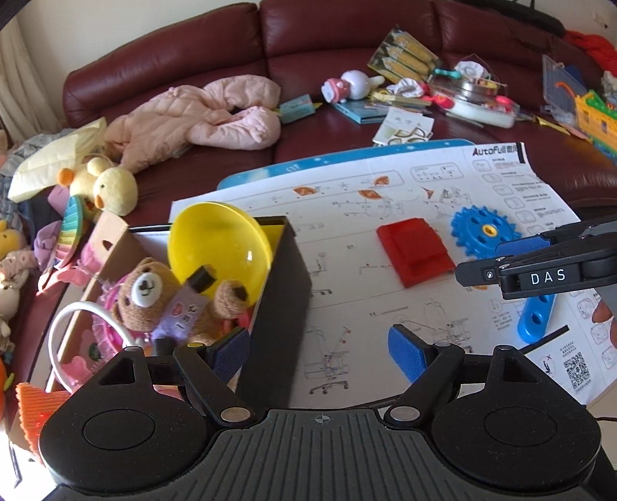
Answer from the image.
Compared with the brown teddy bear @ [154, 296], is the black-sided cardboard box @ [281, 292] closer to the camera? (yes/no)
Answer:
no
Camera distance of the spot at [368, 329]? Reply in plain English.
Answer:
319mm from the camera.
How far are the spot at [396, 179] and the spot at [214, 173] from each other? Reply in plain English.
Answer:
I'd say 401mm.
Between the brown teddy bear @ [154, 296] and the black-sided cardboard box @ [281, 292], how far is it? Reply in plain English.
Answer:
Approximately 106mm.
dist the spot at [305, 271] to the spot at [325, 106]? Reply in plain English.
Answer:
About 743mm apart.
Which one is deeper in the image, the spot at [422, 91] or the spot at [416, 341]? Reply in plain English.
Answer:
The spot at [422, 91] is the farther one.
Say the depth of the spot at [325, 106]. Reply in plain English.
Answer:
About 844mm.
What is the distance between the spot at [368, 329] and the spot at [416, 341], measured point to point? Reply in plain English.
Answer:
It's about 205mm.
